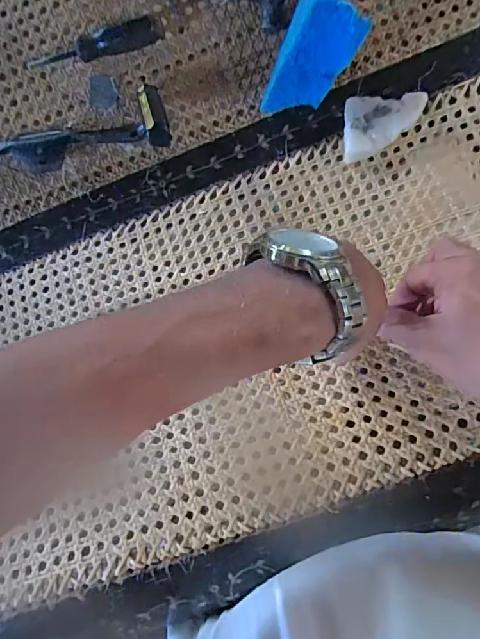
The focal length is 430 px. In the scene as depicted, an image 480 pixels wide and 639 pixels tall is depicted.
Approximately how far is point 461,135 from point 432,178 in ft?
0.18

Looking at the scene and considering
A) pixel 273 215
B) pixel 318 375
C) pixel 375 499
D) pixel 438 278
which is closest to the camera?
pixel 438 278

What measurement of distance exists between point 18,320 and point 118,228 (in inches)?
5.36

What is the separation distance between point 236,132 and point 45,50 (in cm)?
20.0

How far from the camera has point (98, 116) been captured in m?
0.42

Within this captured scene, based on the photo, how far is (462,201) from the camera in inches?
14.88

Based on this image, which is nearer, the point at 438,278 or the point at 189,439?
the point at 438,278

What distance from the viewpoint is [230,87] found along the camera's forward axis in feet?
1.35

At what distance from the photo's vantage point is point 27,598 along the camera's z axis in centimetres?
34.1

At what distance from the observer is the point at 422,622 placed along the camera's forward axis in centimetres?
24.0

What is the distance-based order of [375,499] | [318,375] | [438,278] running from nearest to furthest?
[438,278], [375,499], [318,375]

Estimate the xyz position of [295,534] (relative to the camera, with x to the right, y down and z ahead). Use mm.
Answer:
(42, 162, 324)

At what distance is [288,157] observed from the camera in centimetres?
41.8

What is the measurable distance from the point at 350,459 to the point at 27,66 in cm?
46.1

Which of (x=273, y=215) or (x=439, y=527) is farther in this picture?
(x=273, y=215)

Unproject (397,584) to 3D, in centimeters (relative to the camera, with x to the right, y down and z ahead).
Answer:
(9.3, 15.8, 25.6)

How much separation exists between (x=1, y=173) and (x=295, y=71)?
30.1cm

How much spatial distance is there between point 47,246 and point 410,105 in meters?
0.37

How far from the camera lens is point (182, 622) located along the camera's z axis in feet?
1.21

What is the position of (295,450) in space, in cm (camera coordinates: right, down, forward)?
(4.3, 10.1, 33.3)

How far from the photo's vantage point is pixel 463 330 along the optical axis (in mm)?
258

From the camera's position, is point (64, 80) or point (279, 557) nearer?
point (279, 557)

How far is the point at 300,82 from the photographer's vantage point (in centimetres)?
39.3
